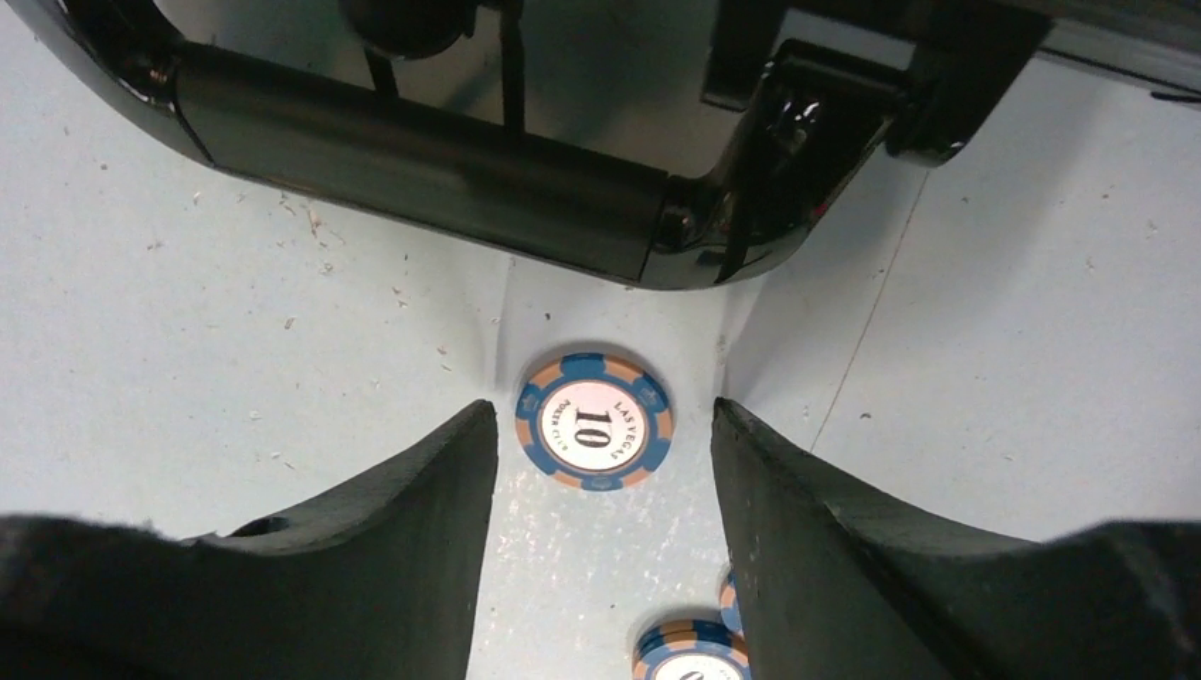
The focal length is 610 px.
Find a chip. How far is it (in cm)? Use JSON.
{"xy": [594, 410], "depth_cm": 15.4}
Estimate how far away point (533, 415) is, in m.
0.156
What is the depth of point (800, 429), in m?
0.151
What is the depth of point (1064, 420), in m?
0.141
